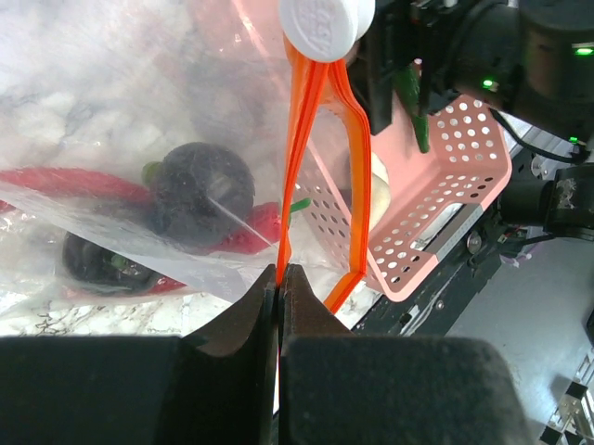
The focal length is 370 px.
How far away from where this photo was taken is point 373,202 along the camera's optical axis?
1.131 ft

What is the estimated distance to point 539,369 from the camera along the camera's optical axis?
24.90 inches

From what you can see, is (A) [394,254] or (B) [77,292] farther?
(A) [394,254]

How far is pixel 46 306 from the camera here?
0.245 meters

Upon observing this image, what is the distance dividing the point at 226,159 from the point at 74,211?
11.4cm

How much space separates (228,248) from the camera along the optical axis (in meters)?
0.288

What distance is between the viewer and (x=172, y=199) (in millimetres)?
268

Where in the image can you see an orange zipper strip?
[299, 139]

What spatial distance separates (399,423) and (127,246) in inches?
9.81

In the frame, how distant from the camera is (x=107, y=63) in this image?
9.78 inches

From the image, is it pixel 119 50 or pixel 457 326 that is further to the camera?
pixel 457 326

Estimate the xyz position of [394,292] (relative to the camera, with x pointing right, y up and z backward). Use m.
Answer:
(0.079, -0.054, -0.302)

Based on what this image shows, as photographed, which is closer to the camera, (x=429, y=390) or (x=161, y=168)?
(x=429, y=390)

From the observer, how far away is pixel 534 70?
0.565 ft

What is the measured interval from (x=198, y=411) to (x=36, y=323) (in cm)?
26.8

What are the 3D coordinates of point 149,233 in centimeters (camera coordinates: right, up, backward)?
(-10.8, -0.4, -26.0)

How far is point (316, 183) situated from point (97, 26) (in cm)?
18.3

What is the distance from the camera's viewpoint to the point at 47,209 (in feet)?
0.761
